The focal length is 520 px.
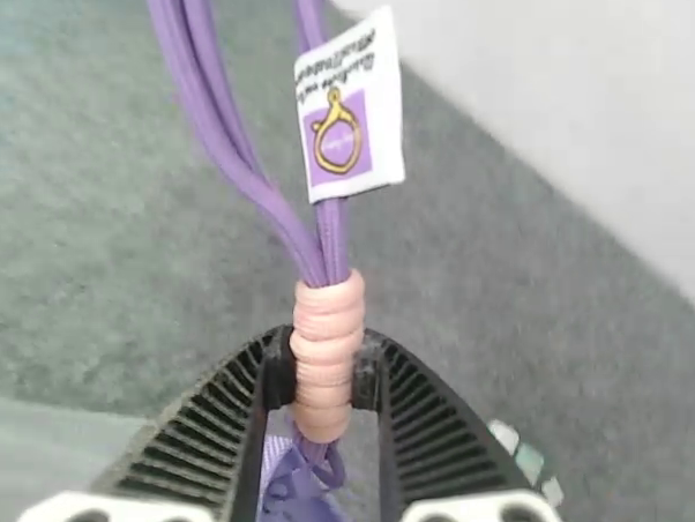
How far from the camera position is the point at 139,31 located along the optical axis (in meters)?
0.443

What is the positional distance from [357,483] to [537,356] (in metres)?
0.161

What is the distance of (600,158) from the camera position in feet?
1.415

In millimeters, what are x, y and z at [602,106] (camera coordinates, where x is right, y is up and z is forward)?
(195, 118, 404)

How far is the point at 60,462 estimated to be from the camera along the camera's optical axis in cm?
30.1

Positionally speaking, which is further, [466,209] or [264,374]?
[466,209]

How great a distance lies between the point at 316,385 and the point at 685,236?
1.385 feet

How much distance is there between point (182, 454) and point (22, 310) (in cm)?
30.7

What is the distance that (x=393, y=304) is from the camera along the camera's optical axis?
1.248ft

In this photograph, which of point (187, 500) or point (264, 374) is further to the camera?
point (264, 374)

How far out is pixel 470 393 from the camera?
14.45 inches

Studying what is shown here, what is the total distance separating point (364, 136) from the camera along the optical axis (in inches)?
3.81

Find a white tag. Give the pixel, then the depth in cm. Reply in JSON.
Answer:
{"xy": [348, 120], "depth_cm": 9.8}

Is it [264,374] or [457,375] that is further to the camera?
[457,375]

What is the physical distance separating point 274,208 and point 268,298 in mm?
260

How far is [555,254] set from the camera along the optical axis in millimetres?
422

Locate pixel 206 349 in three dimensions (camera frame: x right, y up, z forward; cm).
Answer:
(-9.2, -5.8, 34.3)

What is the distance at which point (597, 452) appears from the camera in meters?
0.365
